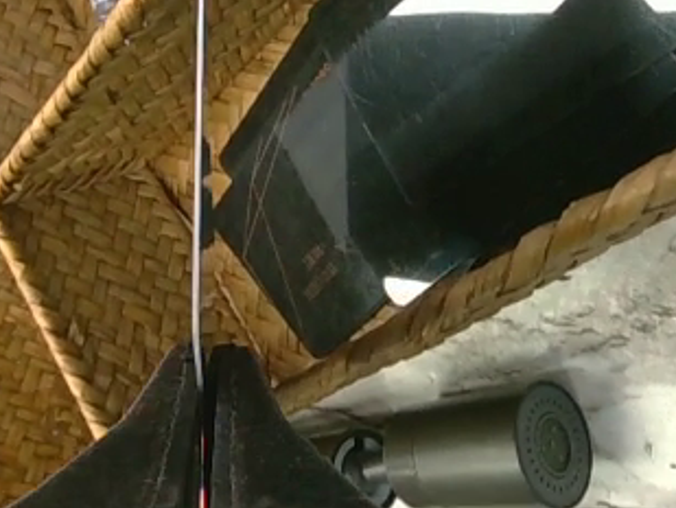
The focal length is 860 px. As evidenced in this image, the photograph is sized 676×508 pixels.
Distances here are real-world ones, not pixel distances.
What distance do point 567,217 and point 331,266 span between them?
0.356ft

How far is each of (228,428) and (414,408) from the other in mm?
115

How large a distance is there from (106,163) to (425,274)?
0.324 feet

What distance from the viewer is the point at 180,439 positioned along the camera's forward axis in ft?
0.326

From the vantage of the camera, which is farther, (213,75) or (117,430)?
(213,75)

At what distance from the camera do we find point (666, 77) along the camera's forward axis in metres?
0.162

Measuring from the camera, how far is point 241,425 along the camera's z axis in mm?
105

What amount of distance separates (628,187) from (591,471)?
10.1 cm

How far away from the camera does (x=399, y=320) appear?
0.148m

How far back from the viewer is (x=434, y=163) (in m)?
0.197

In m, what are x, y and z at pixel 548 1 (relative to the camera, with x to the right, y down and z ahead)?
(0.041, -0.049, 0.171)

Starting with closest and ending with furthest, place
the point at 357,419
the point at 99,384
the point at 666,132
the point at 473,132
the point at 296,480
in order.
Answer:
the point at 296,480, the point at 666,132, the point at 473,132, the point at 99,384, the point at 357,419

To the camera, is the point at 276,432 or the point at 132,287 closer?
the point at 276,432

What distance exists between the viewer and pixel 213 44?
20.7cm

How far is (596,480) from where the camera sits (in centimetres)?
20.4

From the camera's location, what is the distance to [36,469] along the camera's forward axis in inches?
11.74

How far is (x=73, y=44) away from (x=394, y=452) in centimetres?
15.9

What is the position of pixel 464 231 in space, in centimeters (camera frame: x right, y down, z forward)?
(2.8, -0.5, 19.7)

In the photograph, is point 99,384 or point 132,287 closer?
point 99,384

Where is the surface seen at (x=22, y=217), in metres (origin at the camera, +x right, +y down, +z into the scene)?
(-0.085, -0.010, 0.224)

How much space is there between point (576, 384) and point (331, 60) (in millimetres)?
95

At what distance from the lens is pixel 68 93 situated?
0.602 ft

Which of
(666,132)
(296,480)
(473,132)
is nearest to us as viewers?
(296,480)
